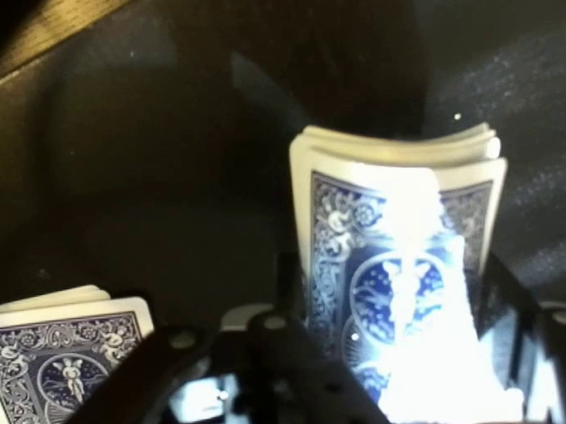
The point at (540, 331) vs the point at (222, 72), which is nearer the lens? Answer: the point at (540, 331)
The point at (157, 350) vs the point at (413, 370), which is nearer the lens? Answer: the point at (157, 350)
The point at (311, 158) vs the point at (258, 357), which is nearer the lens? Answer: the point at (258, 357)
